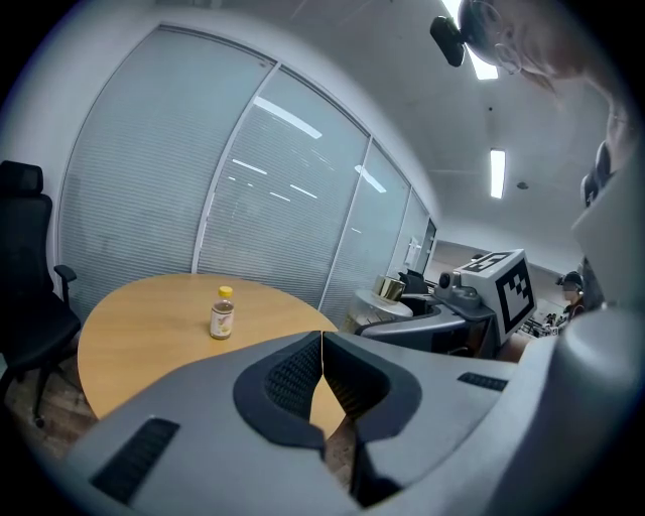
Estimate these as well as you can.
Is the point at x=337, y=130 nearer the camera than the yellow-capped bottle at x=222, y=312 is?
Nope.

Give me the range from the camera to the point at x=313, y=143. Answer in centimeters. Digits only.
102.3

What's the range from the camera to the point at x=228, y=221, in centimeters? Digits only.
85.6

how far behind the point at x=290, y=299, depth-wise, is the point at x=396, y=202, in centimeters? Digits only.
92.5

